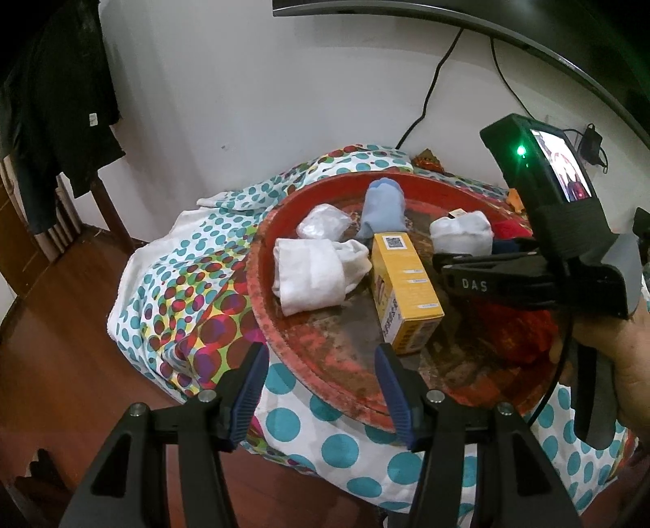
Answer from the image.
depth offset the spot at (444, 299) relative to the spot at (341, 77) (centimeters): -15.2
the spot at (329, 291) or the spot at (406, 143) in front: spot at (329, 291)
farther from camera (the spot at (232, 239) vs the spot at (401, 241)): spot at (232, 239)
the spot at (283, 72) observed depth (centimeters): 38.9
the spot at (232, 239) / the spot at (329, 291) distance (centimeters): 34.8
